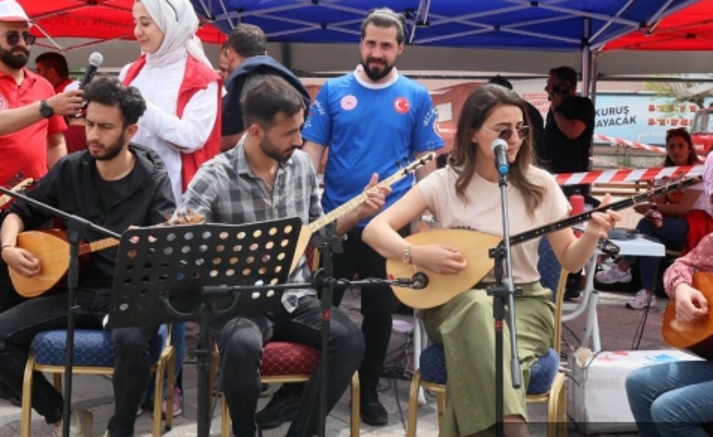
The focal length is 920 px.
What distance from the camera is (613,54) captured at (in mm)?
10626

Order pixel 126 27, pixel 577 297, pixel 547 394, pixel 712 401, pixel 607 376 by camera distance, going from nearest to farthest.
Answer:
pixel 712 401
pixel 547 394
pixel 607 376
pixel 577 297
pixel 126 27

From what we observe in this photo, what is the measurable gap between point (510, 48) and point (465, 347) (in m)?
6.78

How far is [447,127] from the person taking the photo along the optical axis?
1123 centimetres

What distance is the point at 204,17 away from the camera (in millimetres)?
7555

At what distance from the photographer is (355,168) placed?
4.15 m

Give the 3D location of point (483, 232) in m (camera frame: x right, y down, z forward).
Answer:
(0.45, 0.05, 3.29)

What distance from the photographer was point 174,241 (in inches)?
99.2

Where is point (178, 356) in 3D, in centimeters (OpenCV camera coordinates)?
(-75, 58, 387)

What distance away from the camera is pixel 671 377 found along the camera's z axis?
9.83 ft

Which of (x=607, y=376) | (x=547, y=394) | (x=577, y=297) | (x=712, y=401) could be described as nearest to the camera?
(x=712, y=401)

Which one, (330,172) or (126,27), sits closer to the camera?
(330,172)

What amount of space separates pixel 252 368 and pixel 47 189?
114 centimetres

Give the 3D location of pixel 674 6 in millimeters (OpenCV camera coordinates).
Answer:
(2268, -1514, 6666)

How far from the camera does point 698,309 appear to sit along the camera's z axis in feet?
9.44

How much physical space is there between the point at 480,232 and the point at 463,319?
36 centimetres

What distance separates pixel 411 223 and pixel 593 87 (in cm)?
574

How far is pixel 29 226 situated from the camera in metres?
3.67

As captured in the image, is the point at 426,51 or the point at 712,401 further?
the point at 426,51

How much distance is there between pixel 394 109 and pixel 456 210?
0.91 meters

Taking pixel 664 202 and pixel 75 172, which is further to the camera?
pixel 664 202

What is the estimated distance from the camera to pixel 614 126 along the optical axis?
18.7 meters

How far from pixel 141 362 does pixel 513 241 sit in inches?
54.9
